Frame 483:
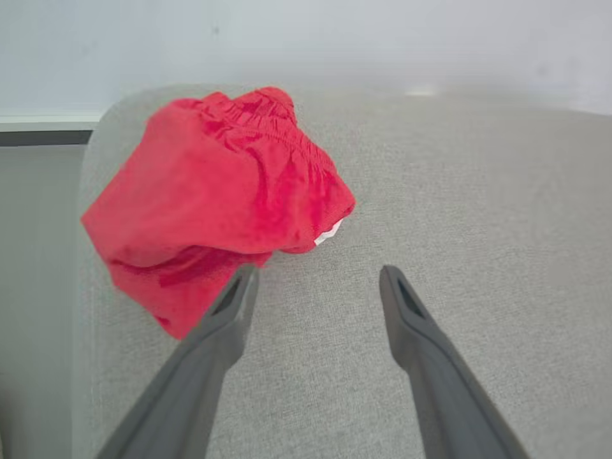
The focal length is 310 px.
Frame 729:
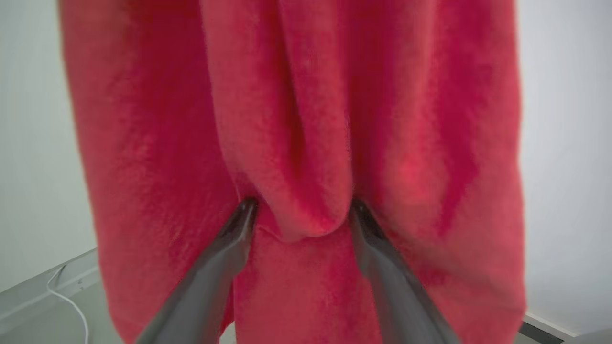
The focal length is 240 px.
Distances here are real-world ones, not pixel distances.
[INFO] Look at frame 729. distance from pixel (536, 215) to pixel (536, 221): 1.7 centimeters
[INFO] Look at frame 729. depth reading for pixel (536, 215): 48.9 centimeters
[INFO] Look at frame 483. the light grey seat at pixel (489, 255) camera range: 25.4 centimeters
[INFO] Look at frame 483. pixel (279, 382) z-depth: 20.1 centimeters
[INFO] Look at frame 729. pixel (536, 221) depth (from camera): 49.4 centimeters
